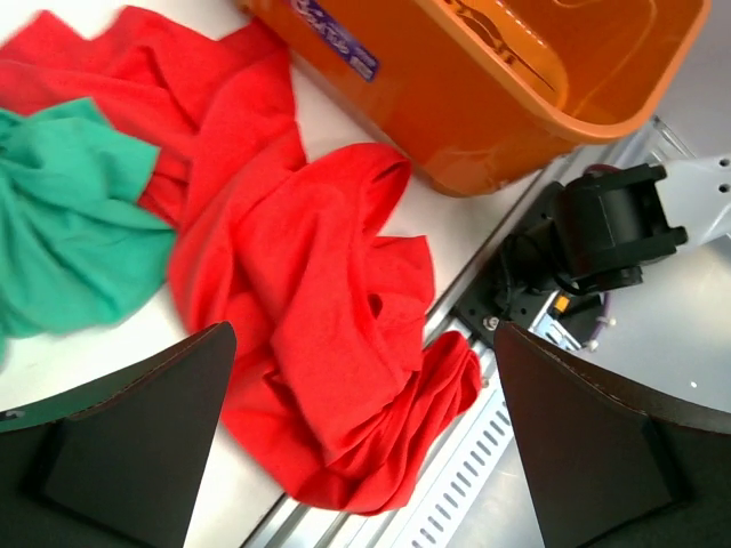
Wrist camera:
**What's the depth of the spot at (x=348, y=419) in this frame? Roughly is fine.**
around 31 cm

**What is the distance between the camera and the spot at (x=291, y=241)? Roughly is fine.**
around 31 cm

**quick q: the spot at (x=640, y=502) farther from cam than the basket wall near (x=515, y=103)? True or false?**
false

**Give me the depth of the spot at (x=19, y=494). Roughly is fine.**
around 6 cm

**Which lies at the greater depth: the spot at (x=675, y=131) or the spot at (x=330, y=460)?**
the spot at (x=675, y=131)

